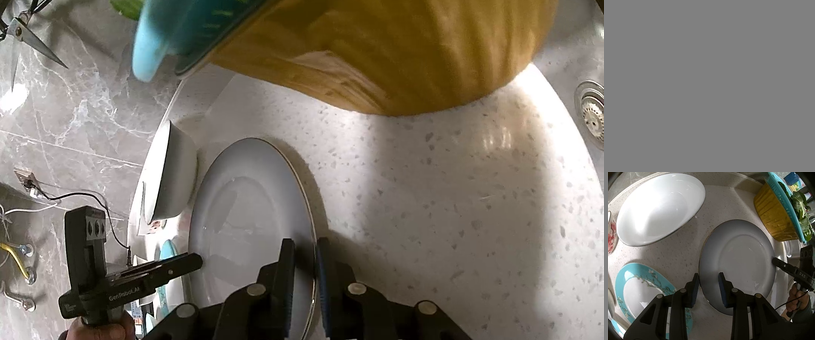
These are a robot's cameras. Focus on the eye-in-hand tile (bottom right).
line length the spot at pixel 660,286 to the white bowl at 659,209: 0.175 meters
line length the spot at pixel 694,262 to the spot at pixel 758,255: 0.156 meters
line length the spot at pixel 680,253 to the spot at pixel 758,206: 0.298 meters
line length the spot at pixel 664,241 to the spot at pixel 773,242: 0.342 meters
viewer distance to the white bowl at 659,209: 0.142 meters
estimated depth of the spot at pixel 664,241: 0.136 meters
